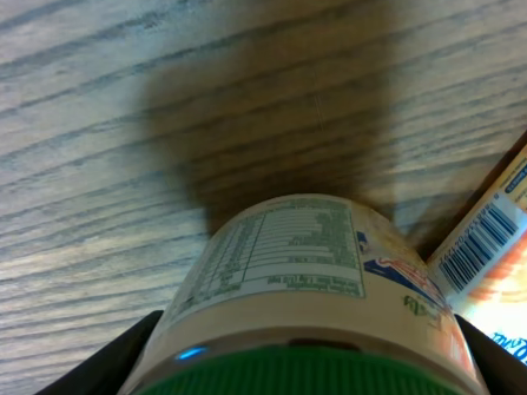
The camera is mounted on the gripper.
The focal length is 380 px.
In this picture, the barcode is positioned, with respect to the green ribbed lid, to the right.
Vertical direction of the barcode from the green ribbed lid in the frame: up
Compared with the barcode, the green ribbed lid is, in distance from the camera, closer.
